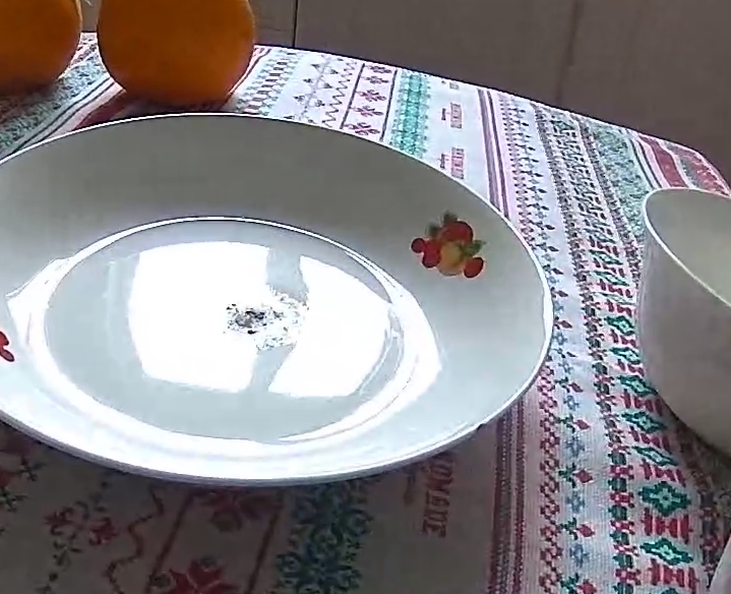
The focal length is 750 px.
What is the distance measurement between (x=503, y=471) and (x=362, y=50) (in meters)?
0.914

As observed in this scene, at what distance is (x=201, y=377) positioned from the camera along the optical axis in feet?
0.683

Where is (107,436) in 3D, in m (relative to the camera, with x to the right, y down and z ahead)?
(-0.063, 0.034, 0.176)

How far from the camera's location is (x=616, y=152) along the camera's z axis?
17.53 inches

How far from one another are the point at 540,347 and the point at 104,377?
118mm

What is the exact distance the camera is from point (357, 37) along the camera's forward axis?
40.02 inches

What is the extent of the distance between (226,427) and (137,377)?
31 millimetres

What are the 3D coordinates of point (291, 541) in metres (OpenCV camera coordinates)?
(-0.016, 0.056, 0.169)

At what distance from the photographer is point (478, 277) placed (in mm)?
244

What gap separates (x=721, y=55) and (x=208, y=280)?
99.6cm

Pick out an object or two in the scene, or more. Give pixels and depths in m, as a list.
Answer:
- white glazed fruit-print plate (232,299): 0.239 m

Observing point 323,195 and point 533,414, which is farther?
point 323,195

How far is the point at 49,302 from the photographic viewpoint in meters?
0.221

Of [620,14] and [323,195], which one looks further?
[620,14]

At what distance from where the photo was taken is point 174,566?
0.156 metres

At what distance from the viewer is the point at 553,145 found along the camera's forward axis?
428mm

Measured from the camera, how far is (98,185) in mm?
258

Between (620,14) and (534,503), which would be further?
(620,14)
